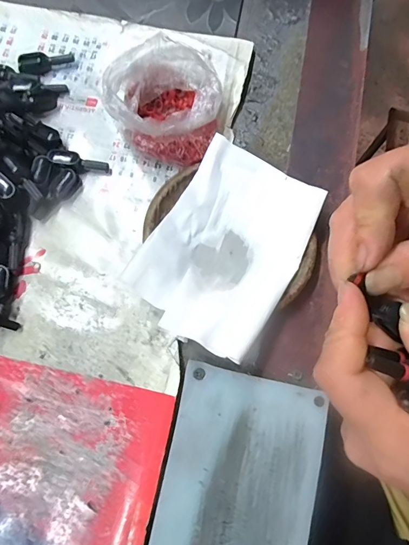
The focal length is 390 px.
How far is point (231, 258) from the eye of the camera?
0.886 ft

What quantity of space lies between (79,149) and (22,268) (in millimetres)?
100

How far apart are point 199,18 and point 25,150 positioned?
0.175 m

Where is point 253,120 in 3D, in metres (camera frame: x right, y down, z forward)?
(0.038, -0.118, 0.301)

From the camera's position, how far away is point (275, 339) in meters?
0.268

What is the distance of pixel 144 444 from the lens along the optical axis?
0.836 feet

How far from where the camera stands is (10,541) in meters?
0.248

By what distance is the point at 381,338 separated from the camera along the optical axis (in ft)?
0.607

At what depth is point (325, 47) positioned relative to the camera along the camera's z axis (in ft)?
1.003

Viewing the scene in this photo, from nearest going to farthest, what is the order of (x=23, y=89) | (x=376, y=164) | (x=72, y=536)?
(x=376, y=164), (x=72, y=536), (x=23, y=89)

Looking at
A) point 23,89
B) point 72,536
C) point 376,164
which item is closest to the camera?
point 376,164

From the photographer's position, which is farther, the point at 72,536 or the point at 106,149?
the point at 106,149

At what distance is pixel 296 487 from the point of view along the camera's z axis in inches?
9.58

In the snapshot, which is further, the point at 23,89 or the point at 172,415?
the point at 23,89

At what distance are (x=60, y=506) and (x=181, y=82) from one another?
0.305 metres

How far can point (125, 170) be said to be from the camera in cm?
29.4

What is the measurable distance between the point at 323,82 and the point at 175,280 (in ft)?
0.634

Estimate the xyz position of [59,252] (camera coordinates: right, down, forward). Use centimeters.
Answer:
(-10.6, -1.5, 28.5)

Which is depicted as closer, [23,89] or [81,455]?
[81,455]

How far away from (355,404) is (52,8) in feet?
1.212

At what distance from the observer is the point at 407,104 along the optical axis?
1.019 metres

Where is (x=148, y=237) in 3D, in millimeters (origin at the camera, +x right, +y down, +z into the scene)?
(-38, -24, 263)

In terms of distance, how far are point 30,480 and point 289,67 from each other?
0.353 m
